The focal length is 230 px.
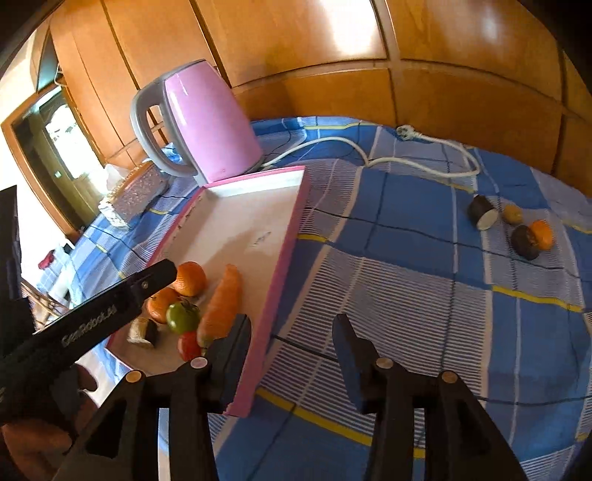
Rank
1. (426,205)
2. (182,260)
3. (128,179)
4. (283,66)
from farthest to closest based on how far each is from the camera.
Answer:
(128,179)
(283,66)
(182,260)
(426,205)

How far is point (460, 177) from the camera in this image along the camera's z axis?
0.24 meters

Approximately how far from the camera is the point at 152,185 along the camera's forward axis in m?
0.47

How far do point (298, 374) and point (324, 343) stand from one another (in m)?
0.03

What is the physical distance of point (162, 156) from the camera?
0.940 feet

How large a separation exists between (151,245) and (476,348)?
18.06 inches

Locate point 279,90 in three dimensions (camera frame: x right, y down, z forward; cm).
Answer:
(-2.6, -36.4, 39.8)

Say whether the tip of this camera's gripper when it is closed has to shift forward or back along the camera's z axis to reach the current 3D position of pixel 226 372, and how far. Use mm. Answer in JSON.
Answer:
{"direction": "back", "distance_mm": 58}

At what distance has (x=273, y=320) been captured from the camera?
0.602 ft

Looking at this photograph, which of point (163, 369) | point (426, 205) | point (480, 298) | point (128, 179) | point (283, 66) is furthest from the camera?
point (128, 179)

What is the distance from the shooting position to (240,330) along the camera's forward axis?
9.9 cm

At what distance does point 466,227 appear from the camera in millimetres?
199

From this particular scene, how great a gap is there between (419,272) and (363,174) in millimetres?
151

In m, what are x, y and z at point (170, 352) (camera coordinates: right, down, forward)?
(-0.120, 0.095, 0.188)

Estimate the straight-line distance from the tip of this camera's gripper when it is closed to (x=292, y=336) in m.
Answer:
0.05

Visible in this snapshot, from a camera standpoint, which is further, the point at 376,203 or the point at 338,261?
the point at 376,203

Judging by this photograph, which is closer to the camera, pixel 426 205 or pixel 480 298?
pixel 480 298

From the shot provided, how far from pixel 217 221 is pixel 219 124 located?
16.0 centimetres

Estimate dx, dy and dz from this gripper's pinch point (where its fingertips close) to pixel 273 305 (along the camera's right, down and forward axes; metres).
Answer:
(-0.016, 0.003, 0.055)

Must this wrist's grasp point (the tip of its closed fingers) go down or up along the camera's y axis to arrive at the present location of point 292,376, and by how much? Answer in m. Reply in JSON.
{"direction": "down", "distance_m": 0.053}

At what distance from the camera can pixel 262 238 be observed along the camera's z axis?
0.851ft

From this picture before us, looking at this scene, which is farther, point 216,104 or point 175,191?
point 175,191

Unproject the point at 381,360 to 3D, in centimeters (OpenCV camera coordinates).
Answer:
(3.4, 3.9, 7.4)

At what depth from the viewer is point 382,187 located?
0.26 meters

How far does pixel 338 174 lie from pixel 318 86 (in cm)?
23.9

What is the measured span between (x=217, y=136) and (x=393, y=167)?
0.892 feet

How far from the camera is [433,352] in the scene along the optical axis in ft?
0.45
